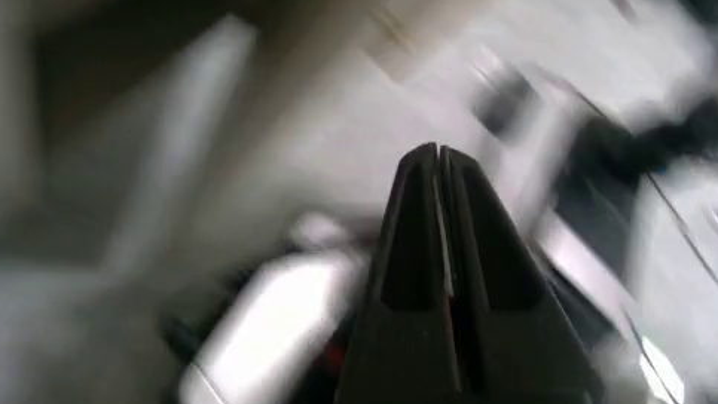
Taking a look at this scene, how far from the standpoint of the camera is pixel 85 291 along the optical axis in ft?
2.09

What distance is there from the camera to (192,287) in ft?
2.34

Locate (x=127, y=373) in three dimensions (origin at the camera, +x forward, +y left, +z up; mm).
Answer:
(642, 290, -216)

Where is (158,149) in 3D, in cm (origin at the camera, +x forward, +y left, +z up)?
(72.1, 28.6, 7.7)

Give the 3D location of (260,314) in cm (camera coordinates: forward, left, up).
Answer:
(52.9, 10.2, -11.9)

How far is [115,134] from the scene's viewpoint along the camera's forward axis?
696mm

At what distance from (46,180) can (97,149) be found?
0.234ft

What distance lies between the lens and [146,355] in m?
0.66

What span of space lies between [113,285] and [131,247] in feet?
0.18

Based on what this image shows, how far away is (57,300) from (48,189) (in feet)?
0.45

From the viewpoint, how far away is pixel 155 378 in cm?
65.8

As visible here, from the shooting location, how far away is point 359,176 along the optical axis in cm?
92.9

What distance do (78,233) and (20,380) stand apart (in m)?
0.17

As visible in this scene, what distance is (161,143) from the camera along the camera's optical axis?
72.6 centimetres

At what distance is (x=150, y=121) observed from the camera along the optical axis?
0.73m

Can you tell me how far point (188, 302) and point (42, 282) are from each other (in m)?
0.17

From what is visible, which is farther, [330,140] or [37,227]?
[330,140]

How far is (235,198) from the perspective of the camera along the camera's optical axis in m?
0.78

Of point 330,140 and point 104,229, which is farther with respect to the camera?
point 330,140

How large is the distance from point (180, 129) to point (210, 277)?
0.731 ft
